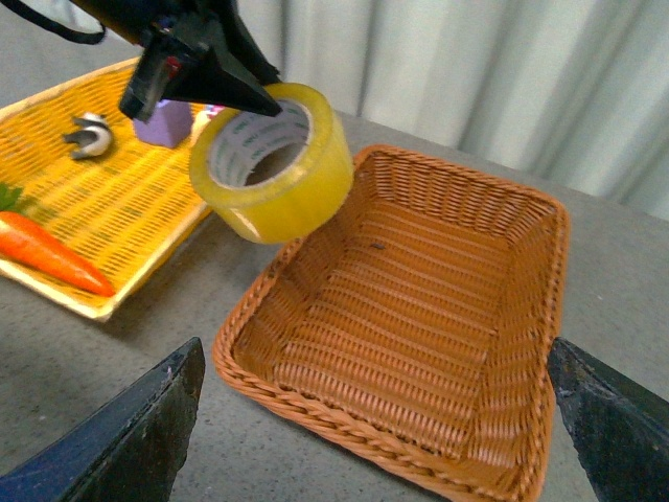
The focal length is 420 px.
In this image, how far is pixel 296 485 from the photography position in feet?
0.994

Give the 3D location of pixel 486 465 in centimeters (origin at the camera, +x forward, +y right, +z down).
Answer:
(29.5, 10.8, 15.0)

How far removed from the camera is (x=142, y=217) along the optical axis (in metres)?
0.474

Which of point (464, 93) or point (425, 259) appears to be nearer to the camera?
point (425, 259)

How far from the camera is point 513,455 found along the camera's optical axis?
0.281 meters

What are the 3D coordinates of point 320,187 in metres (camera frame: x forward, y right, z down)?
(0.274, -0.010, -0.045)

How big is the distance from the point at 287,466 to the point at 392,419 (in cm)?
8.9

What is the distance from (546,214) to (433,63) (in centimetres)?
27.1

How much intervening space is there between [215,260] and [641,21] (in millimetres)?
562

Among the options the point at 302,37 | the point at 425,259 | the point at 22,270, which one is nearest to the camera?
the point at 22,270

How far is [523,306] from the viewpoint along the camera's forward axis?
0.387 m

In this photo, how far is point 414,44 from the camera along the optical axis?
1.893 feet

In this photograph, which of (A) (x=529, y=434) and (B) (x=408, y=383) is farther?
(B) (x=408, y=383)

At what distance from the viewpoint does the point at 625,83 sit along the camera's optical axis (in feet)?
1.699

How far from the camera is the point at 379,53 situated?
61.9 centimetres

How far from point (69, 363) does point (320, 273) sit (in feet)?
0.766

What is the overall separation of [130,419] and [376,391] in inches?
11.73

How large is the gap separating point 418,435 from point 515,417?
7.4cm

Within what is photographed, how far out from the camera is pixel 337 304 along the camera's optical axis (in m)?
0.405

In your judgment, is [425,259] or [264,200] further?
[425,259]

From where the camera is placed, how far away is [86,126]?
0.525 m

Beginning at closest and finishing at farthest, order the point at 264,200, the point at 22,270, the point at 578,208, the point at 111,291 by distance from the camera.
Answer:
the point at 264,200 < the point at 22,270 < the point at 111,291 < the point at 578,208

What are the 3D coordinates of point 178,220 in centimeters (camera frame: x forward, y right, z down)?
(47.4, -17.9, -4.1)
